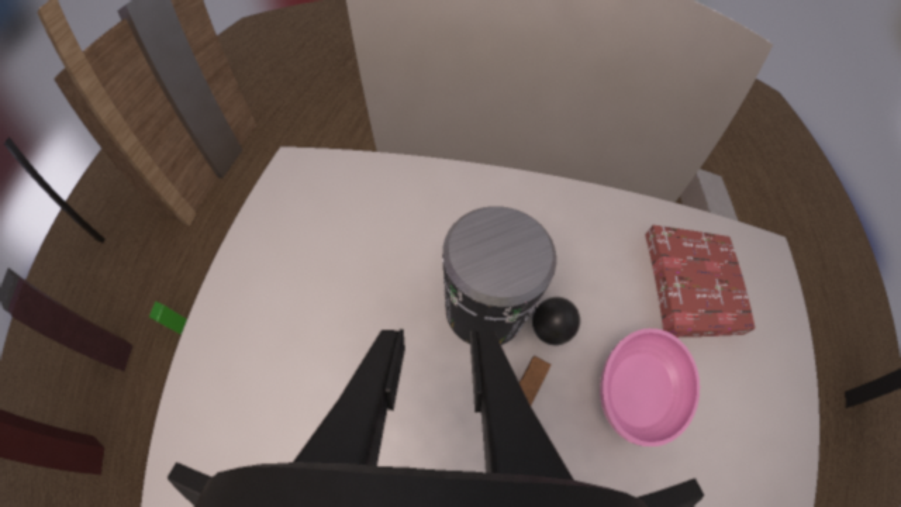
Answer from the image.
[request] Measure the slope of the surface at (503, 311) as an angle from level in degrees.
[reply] 89
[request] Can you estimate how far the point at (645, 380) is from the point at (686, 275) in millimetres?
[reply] 124
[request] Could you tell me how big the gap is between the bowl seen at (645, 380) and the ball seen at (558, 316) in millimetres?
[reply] 36
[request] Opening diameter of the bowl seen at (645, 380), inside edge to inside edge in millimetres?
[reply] 99
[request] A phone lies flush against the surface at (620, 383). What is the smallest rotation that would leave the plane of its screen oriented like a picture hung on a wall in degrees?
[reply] 89
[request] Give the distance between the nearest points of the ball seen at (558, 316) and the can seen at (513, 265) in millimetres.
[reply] 4
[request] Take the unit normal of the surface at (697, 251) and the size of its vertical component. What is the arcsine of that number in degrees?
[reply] 90
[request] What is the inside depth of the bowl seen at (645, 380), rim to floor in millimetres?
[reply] 23
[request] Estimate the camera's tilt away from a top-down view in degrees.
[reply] 30
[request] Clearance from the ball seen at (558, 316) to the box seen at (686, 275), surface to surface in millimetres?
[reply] 105
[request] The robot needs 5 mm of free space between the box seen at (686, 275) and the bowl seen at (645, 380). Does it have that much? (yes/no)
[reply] Yes
